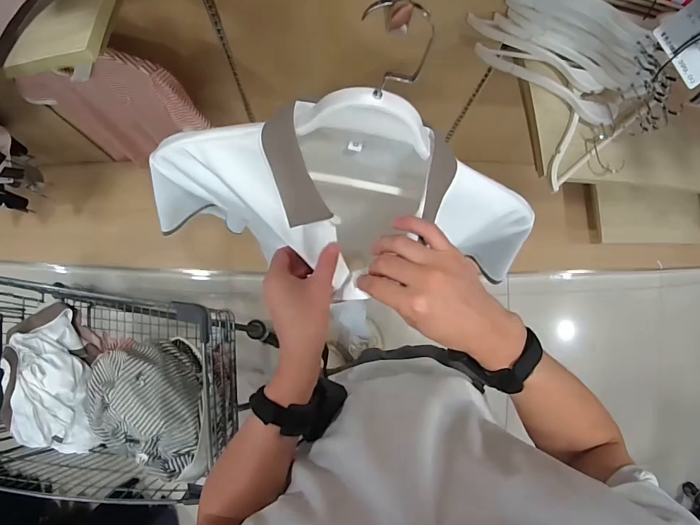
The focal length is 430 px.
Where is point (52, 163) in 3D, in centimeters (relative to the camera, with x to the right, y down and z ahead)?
(-119.5, -38.4, 140.9)

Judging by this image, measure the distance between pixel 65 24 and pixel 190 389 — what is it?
627 millimetres

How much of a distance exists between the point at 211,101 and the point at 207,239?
0.459 metres

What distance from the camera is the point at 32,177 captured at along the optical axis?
40.14 inches

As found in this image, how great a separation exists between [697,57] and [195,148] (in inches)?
17.22

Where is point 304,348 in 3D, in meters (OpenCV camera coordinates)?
(-0.042, 0.081, 0.403)

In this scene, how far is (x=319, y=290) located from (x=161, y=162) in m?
0.226

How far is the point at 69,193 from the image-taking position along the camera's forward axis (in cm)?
132.8

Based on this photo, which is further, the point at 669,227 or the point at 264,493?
the point at 669,227

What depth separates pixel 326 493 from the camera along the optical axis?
12.52 inches

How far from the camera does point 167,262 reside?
4.689ft

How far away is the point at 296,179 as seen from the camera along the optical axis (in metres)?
0.407

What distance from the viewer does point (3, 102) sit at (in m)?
0.942

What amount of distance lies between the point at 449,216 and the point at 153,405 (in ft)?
2.004

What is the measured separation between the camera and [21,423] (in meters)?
0.751

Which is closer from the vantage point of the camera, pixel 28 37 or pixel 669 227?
pixel 28 37

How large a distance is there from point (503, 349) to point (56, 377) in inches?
35.91

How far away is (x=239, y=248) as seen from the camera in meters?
1.451

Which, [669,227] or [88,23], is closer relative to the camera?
[88,23]

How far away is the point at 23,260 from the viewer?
4.982 ft

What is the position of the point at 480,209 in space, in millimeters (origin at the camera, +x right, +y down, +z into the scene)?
(133, -52, 426)
